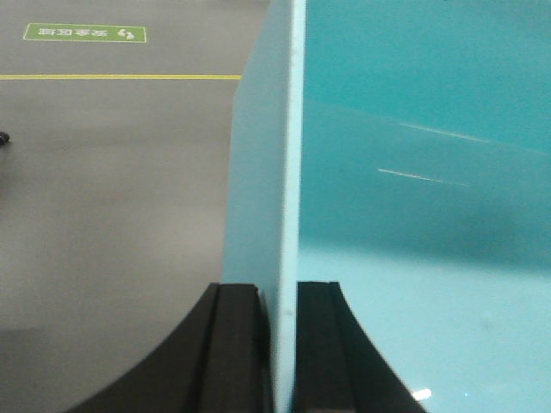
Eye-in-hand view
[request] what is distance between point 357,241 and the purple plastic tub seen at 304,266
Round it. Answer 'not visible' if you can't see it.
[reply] not visible
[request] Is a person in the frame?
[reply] No.
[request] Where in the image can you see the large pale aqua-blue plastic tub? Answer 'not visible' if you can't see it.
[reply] 430,189
